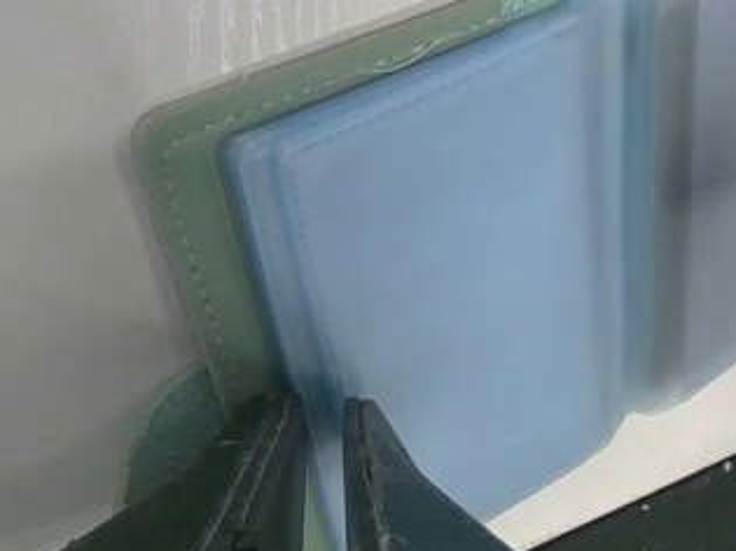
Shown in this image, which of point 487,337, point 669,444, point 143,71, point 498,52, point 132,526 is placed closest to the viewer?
point 132,526

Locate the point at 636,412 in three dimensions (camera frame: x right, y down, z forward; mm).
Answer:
(59, 30, 203)

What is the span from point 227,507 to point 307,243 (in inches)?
1.98

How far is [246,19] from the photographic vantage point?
0.122 m

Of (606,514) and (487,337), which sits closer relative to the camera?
(487,337)

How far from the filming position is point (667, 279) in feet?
0.593

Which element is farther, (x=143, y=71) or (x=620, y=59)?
(x=620, y=59)

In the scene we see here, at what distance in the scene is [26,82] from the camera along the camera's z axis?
0.111 meters

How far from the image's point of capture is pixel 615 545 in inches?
9.28

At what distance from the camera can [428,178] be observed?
14.1cm

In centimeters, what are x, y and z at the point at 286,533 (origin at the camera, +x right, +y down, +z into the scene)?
(-1.2, 3.8, 13.5)

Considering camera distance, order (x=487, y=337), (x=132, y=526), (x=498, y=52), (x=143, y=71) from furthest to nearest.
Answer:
(x=487, y=337), (x=498, y=52), (x=143, y=71), (x=132, y=526)

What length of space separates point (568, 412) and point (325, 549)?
5.6cm

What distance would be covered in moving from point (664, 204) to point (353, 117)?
70mm

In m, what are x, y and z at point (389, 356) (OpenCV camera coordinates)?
(0.003, 0.013, 0.152)

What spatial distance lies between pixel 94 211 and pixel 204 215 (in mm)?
15

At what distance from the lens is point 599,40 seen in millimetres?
147

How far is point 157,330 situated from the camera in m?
0.135

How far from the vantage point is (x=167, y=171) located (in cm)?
12.5

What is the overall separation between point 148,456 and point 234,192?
47mm

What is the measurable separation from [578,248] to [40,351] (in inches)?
3.68

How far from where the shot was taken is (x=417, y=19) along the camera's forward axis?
0.134 m

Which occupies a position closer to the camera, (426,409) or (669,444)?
(426,409)
